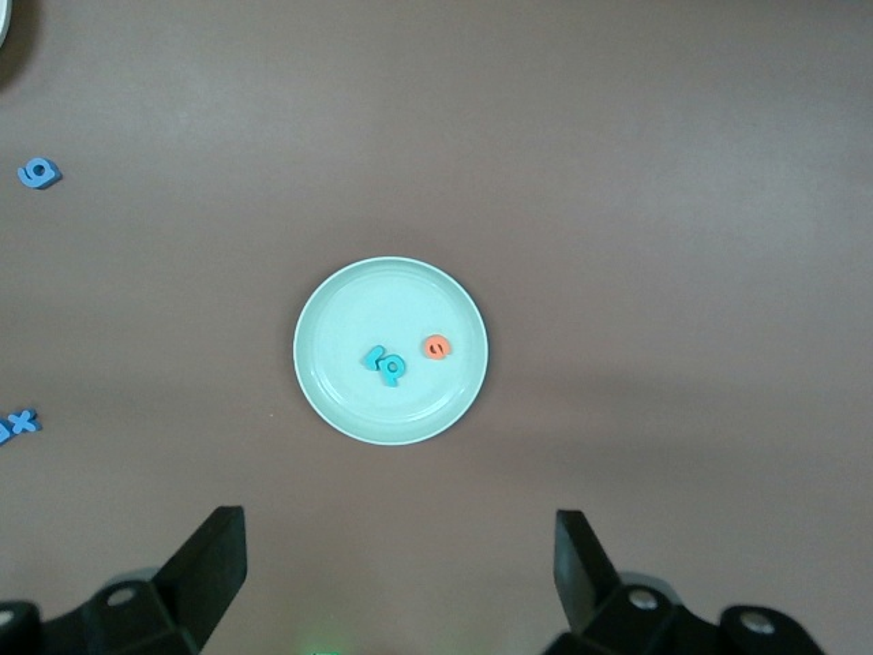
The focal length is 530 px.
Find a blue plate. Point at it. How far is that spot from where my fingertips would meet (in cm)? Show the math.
Where the fingertips would meet: pixel (405, 521), depth ≈ 16.4 cm
Blue plate: pixel (368, 375), depth ≈ 56.2 cm
Forward = object depth - fingertip depth = 56.2 - 16.4 = 39.8 cm
Right of the fingertips ≈ -6.5 cm
Down from the fingertips ≈ -1.1 cm
Straight-line distance = √(forward² + right² + down²) = √(39.8² + (-6.5)² + (-1.1)²) = 40.3 cm
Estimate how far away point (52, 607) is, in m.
0.612
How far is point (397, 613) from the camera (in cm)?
62.5
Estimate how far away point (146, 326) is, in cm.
55.3
